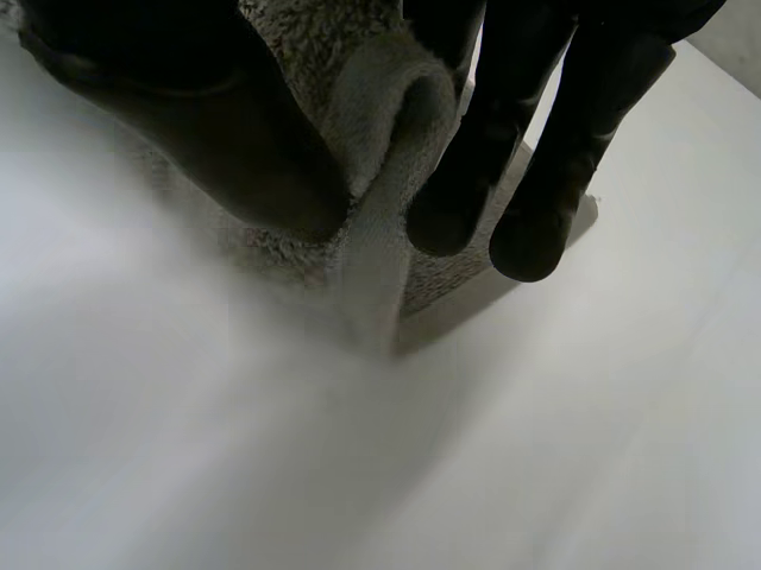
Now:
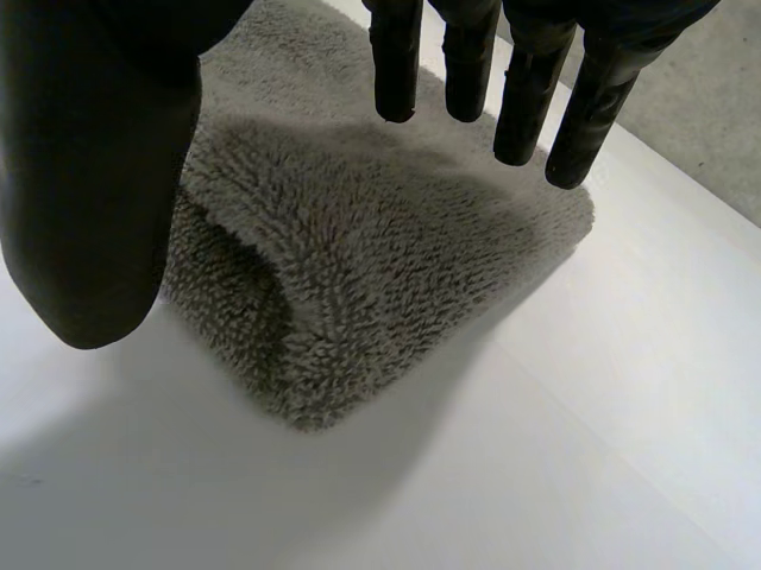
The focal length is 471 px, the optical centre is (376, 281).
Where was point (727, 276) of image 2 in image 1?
[689, 175]
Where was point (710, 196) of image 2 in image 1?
[740, 97]
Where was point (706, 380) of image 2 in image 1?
[589, 251]
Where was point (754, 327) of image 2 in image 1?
[684, 218]
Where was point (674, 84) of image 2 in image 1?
out of view
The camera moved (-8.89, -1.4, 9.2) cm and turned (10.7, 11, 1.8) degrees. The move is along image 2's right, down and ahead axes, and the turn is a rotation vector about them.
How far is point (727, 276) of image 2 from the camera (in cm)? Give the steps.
Match in image 1: (689, 175)
Lens distortion: small
Corrected for the turn = (689, 175) rotated by (-10.7, -11, -1.8) degrees = (565, 263)
Disparity in x = 565 - 727 = -162 px
Pixels from centre = 565 - 376 = 189 px
Depth = (focal length * move right - pixels from centre * move ahead) / disparity = (471 * (-8.89) - 189 * 9.2) / (-162) = (-4187.19 - 1738.8) / (-162) = -5925.99 / (-162) = 36.6 cm
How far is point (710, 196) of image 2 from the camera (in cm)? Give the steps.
Match in image 1: (740, 97)
Lens distortion: small
Corrected for the turn = (740, 97) rotated by (-10.7, -11, -1.8) degrees = (596, 199)
Disparity in x = 596 - 710 = -114 px
Pixels from centre = 596 - 376 = 220 px
Depth = (focal length * move right - pixels from centre * move ahead) / disparity = (471 * (-8.89) - 220 * 9.2) / (-114) = (-4187.19 - 2024) / (-114) = -6211.19 / (-114) = 54.5 cm
